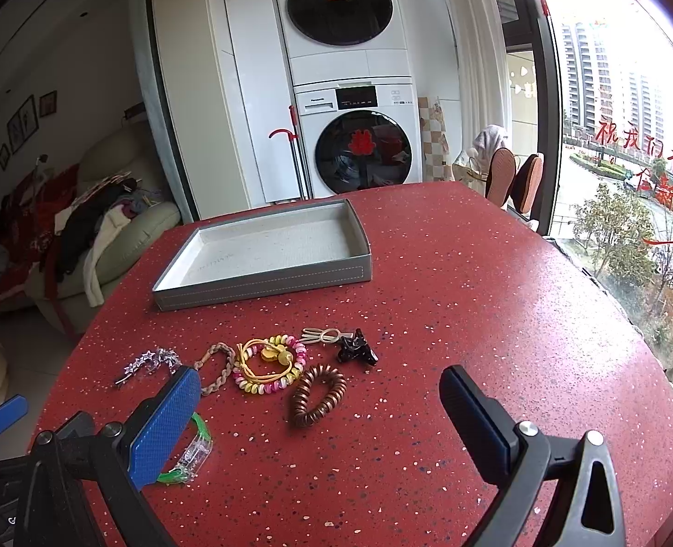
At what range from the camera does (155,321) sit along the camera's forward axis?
32.4 centimetres

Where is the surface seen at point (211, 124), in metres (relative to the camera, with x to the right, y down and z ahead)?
(-0.505, -0.628, 0.980)

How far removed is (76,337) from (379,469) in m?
1.625

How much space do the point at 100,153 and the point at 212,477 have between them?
77.89 inches

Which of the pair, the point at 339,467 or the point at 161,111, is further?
the point at 161,111

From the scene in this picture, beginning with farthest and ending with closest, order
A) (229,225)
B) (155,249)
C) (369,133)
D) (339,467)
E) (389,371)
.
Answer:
(369,133) → (155,249) → (229,225) → (389,371) → (339,467)

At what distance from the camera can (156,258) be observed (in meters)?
0.505

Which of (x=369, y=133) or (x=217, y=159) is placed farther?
(x=369, y=133)

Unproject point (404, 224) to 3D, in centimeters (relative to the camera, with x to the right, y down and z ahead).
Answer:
(11.5, -8.4, 47.0)

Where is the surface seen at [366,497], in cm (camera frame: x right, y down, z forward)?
(2.2, 14.5, 14.2)

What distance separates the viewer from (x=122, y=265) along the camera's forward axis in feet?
2.954

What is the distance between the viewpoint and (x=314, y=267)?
0.323 metres

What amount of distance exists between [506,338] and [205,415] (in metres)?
0.288

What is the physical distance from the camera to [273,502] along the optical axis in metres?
0.142

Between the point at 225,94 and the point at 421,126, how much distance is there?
0.986 m

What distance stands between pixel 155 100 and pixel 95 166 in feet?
2.685

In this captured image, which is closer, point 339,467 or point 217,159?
point 339,467

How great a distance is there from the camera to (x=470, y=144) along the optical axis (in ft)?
3.916

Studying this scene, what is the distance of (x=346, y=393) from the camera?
8.53 inches

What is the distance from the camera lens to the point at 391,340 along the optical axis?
260 mm

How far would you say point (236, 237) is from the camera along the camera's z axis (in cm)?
50.5

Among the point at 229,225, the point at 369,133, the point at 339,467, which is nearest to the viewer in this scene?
the point at 339,467

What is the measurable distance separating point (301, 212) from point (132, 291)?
1.121ft
